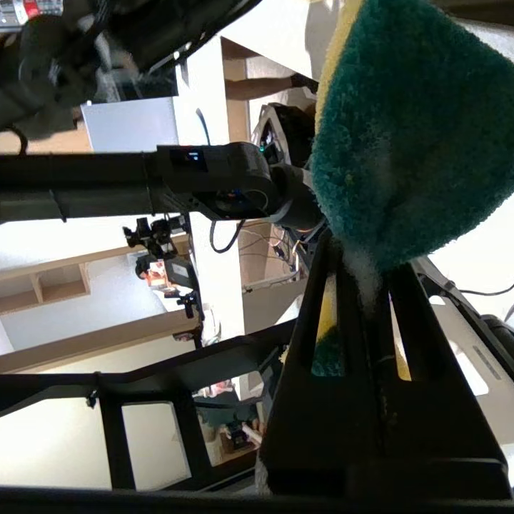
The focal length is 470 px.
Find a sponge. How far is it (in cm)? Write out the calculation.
Position in the image: (441, 127)
Opposite edges: (319, 201), (485, 45)
Size in pixels = √((485 − 319)² + (201 − 45)²) = 228 px
Real size ≈ 4.5 cm
Depth = focal length × real size / size in pixels = 470 × 4.5 / 228 = 9.3 cm
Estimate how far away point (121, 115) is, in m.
1.510
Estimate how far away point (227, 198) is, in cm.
55.6
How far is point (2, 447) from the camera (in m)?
3.607
